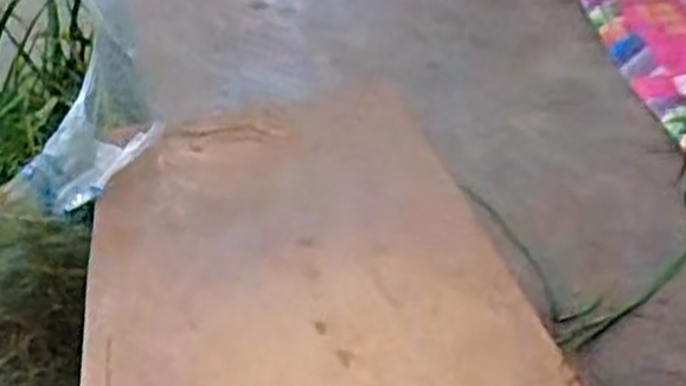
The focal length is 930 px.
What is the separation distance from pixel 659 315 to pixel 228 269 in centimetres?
66.4

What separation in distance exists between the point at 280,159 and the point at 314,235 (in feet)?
0.48

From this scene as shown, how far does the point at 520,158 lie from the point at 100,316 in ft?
3.12

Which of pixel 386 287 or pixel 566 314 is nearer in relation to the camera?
pixel 386 287

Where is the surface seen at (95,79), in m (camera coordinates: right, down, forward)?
(-0.281, -0.129, 1.033)

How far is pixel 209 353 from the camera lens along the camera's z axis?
696mm

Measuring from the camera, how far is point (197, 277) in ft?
2.55

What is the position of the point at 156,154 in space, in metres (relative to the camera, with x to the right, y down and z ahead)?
(-0.191, -0.039, 0.941)

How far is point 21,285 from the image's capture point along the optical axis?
915 millimetres

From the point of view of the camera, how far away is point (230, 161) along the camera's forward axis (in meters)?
0.95

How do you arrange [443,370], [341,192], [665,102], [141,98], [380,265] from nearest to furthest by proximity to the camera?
[443,370] → [380,265] → [341,192] → [141,98] → [665,102]

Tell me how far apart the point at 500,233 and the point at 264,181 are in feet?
1.57

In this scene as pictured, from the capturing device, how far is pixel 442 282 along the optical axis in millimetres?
743

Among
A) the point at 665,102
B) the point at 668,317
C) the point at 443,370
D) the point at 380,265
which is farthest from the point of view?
the point at 665,102

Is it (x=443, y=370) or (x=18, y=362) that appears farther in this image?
(x=18, y=362)

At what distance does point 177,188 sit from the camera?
897mm

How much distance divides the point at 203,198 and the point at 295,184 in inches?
3.63

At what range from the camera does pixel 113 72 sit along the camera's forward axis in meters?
1.05

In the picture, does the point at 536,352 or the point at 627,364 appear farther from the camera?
the point at 627,364

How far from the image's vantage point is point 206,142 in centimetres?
97.3

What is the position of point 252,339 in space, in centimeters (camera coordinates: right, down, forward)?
(-6.9, 11.1, 70.4)

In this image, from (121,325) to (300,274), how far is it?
0.493ft

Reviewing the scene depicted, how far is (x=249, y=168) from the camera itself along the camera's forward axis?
3.057ft
